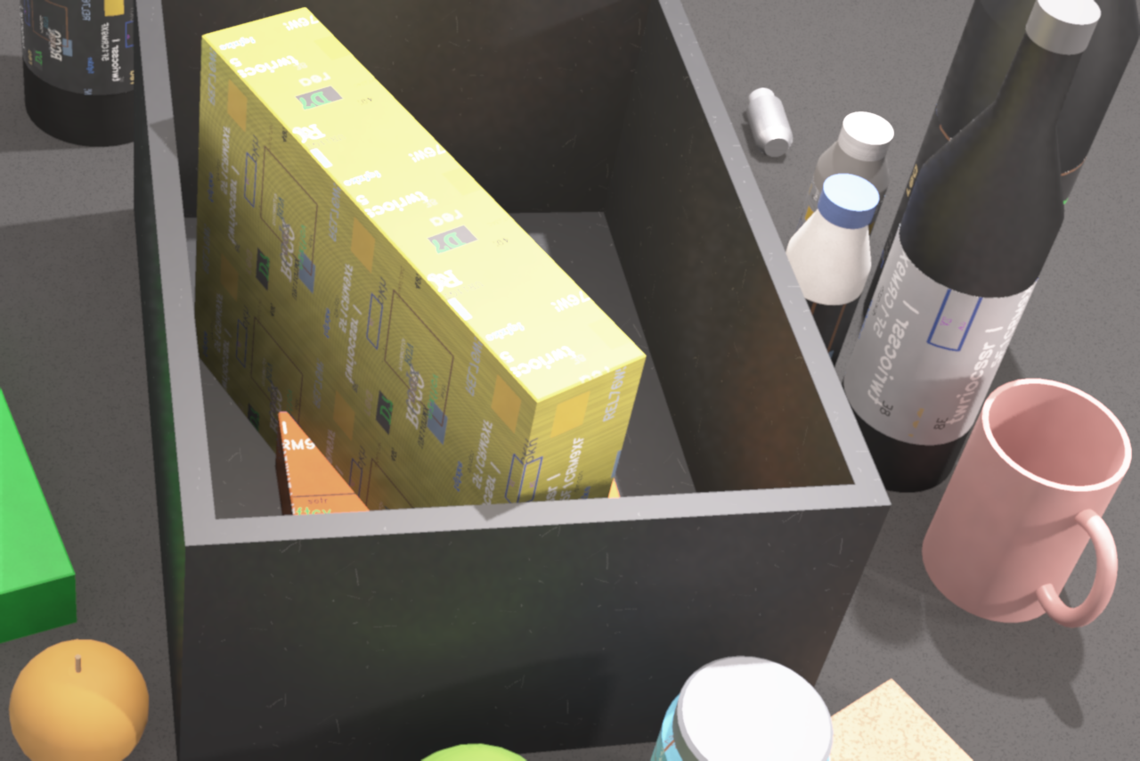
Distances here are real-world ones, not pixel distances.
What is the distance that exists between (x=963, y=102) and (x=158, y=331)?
44.8cm

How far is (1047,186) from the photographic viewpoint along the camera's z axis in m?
0.934

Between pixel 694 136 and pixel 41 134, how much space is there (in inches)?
16.44

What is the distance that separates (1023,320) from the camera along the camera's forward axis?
3.908 feet

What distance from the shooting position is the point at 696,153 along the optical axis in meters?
1.018

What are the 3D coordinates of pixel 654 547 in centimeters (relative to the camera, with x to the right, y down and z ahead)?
(3.6, 7.1, 81.0)

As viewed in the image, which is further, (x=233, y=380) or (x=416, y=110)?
(x=416, y=110)

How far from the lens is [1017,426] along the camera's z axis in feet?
3.324

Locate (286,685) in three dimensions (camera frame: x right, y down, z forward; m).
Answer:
(-0.123, 0.133, 0.827)

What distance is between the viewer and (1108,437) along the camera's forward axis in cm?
98.5

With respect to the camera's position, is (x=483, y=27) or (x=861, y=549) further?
(x=483, y=27)

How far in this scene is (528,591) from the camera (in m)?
0.814

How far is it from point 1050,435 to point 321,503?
387 mm

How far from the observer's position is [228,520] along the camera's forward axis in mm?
758

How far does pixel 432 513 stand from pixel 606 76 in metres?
0.419

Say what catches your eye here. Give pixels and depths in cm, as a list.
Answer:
- bottle (966, 262): 95.0 cm
- box (387, 291): 84.2 cm

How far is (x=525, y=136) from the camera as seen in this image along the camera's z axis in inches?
44.82

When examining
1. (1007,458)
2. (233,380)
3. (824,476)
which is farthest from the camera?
(233,380)
